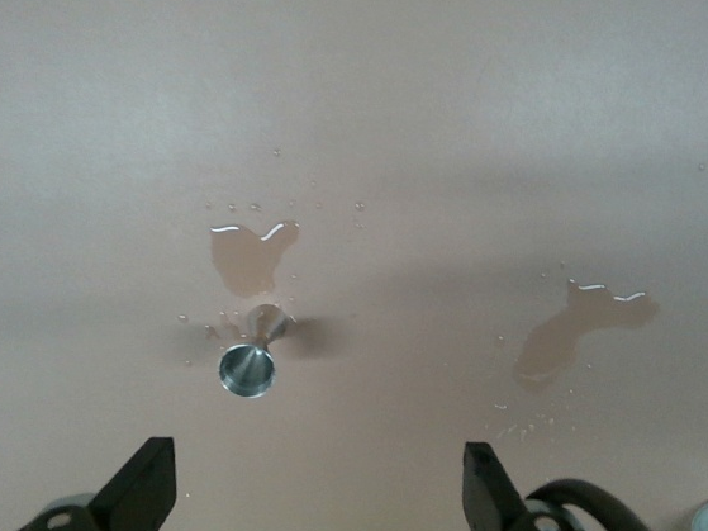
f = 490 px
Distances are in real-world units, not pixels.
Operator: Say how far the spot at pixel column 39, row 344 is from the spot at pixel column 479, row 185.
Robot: 19.2in
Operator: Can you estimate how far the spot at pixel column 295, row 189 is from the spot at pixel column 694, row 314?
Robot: 17.7in
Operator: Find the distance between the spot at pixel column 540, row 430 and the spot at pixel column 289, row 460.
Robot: 11.4in
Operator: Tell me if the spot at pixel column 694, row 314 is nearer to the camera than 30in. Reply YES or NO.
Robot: YES
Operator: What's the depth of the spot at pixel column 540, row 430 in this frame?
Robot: 22.0in
